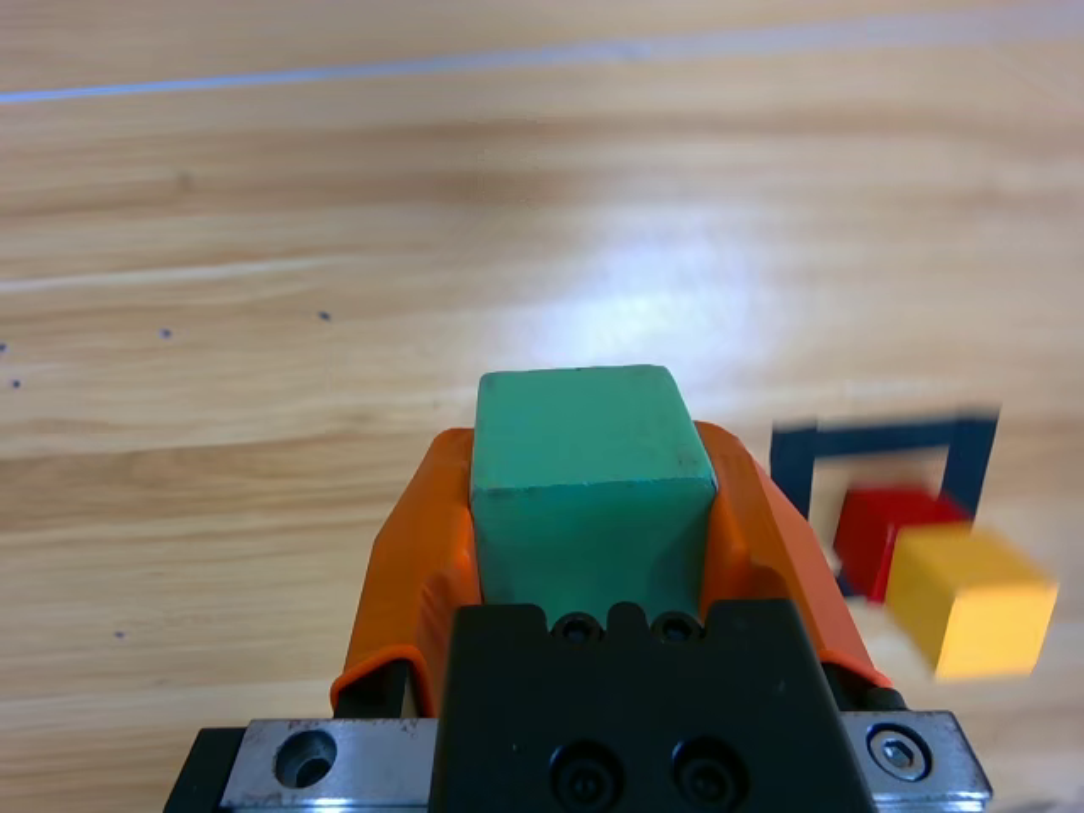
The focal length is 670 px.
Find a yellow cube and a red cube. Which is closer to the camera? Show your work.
Yellow cube: at (973, 602), depth ≈ 23.8 cm
Red cube: at (874, 515), depth ≈ 28.8 cm
Comparison: 23.8 < 28.8
Answer: yellow cube
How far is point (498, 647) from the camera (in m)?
0.075
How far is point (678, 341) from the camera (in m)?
0.280
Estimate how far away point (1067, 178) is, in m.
0.257
